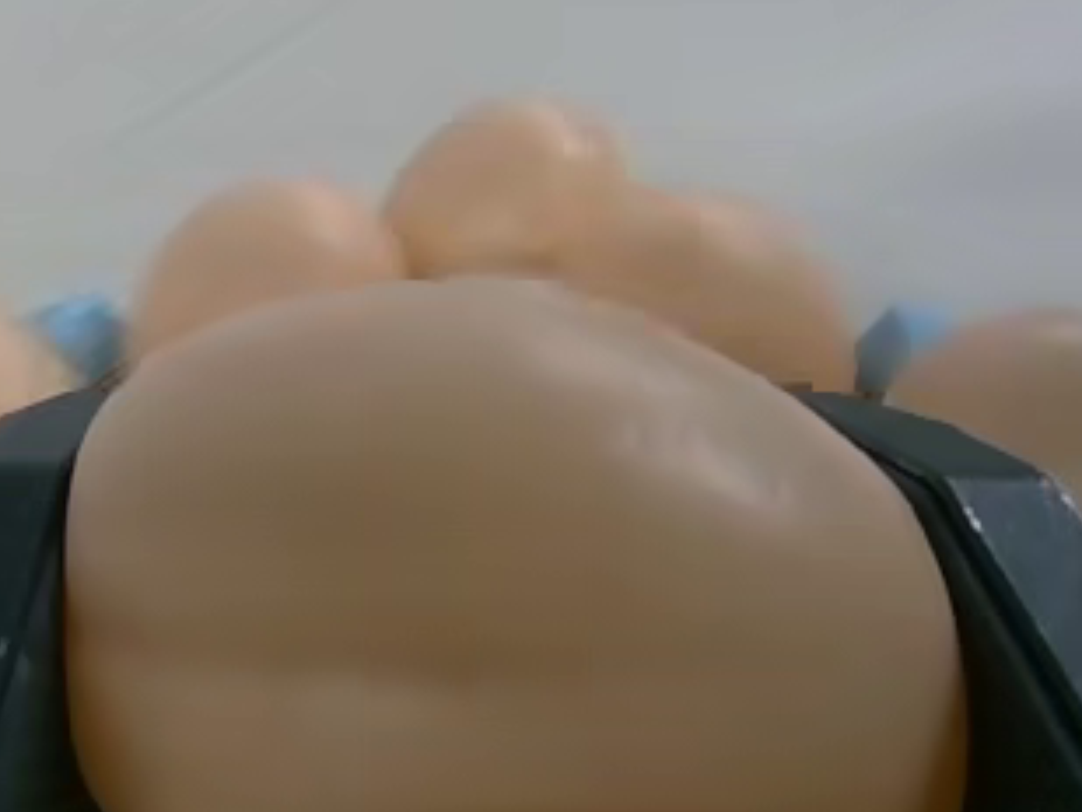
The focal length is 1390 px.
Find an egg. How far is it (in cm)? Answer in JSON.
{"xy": [516, 670], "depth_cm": 6.6}
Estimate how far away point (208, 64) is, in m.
0.41
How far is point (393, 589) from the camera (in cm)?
6.8
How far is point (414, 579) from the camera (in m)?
0.07
